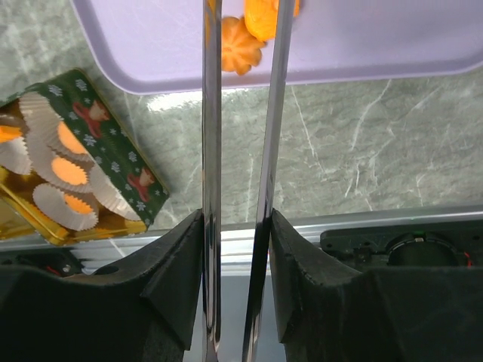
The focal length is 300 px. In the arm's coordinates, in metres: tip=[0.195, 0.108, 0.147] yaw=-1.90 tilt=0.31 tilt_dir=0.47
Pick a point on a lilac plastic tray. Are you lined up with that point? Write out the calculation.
Lilac plastic tray: at (145, 41)
Where the gripper would land: (236, 216)
Error right in the image ≈ -0.113 m
Error up in the image ≈ 0.047 m
Image right, in the arm's axes = (cos(yaw), sin(yaw)) = (cos(-1.90), sin(-1.90)) = (-0.323, -0.946)
Image up, in the arm's axes = (-sin(yaw), cos(yaw)) = (0.946, -0.323)
Move = error right * image right + error up * image up = -0.113 * (-0.323, -0.946) + 0.047 * (0.946, -0.323) = (0.081, 0.092) m
Goal = tip + move = (0.195, 0.108) + (0.081, 0.092) = (0.276, 0.200) m
Distance to move = sqrt(0.081^2 + 0.092^2) = 0.123 m
Lined up (within 0.02 m)? 0.123 >= 0.02, so no
